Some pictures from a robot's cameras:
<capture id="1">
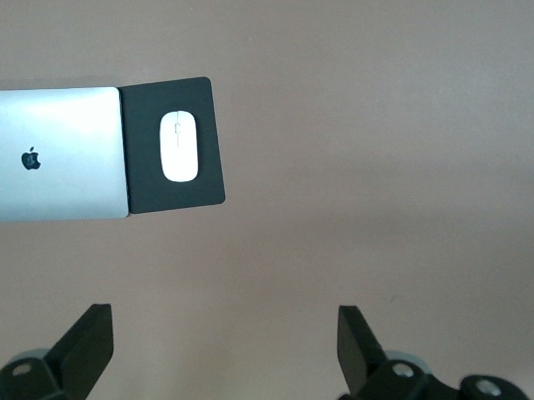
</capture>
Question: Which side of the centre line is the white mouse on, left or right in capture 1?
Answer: Left.

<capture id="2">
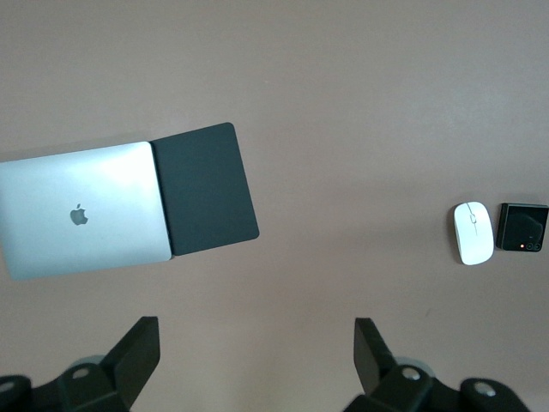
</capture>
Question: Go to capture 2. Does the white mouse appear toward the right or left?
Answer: Right.

